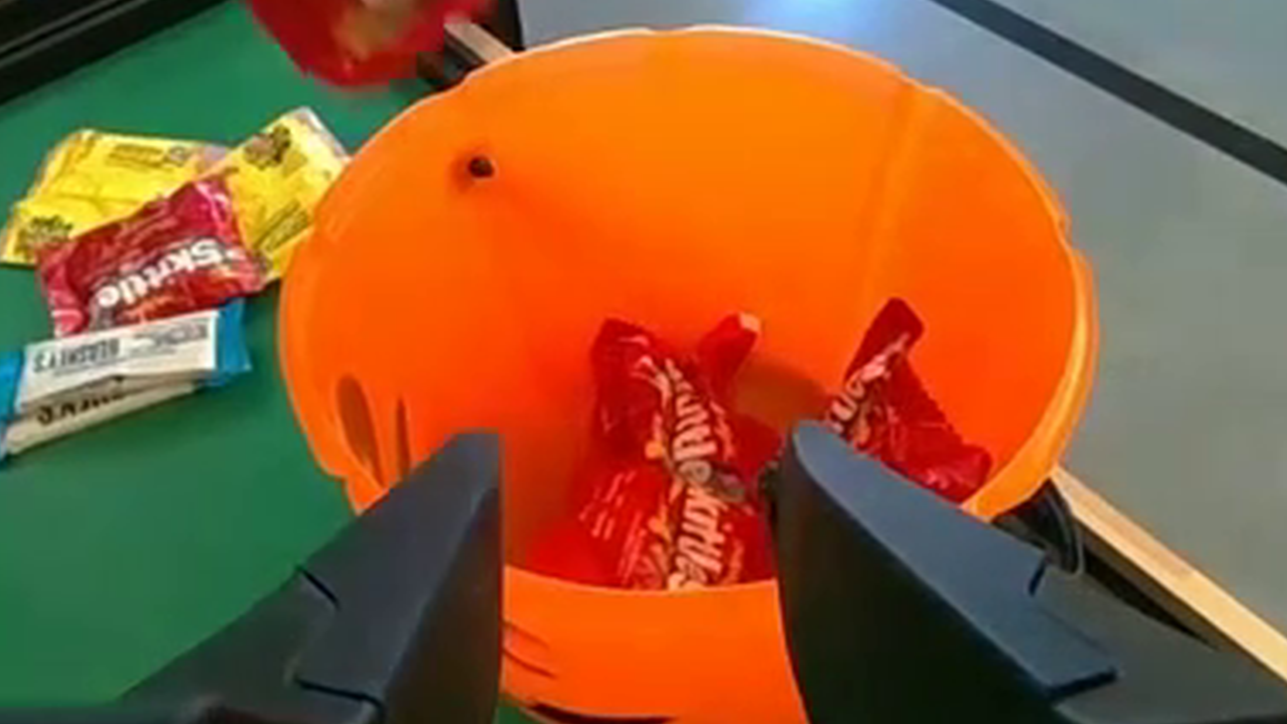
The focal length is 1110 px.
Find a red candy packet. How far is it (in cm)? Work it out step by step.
Position in the image: (158, 264)
Edge pixels: (52, 317), (237, 229)
Size in the image = sqrt((237 - 52)^2 + (317 - 229)^2) = 205 px
Real size ≈ 7.9 cm
Distance = focal length * real size / size in the image = 1110 * 7.9 / 205 = 42.8 cm
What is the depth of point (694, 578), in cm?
29.8
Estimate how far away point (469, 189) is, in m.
0.314
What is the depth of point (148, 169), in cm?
48.6
